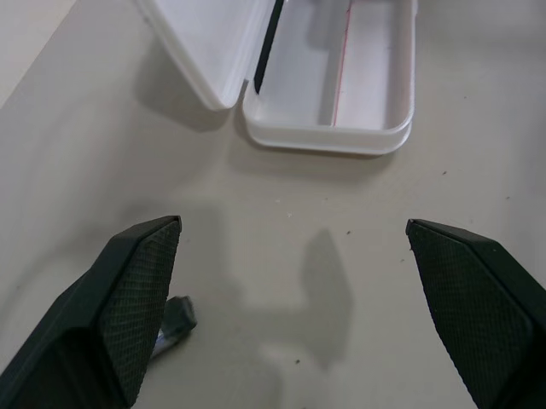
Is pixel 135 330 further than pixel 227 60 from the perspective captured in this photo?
No

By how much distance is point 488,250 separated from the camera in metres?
0.07

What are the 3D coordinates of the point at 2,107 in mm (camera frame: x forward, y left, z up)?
(301, 246, 90)

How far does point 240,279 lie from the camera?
6.84 inches

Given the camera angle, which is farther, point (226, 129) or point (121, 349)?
point (226, 129)

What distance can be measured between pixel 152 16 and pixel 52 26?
0.997 ft

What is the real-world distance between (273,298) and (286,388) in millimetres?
40

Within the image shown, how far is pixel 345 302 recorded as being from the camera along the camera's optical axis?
0.16m

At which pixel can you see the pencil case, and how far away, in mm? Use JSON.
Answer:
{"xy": [358, 102], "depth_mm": 212}

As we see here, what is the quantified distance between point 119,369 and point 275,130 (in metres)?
0.15

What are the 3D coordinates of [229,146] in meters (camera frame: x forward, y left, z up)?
(0.218, 0.028, 0.038)

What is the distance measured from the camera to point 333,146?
0.622ft

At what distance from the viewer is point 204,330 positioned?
165 millimetres

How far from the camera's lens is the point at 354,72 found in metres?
0.22

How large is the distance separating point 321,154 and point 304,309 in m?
0.09

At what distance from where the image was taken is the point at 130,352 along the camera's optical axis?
0.07 meters

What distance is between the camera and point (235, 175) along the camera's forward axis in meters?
0.21

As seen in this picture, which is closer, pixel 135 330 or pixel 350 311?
pixel 135 330
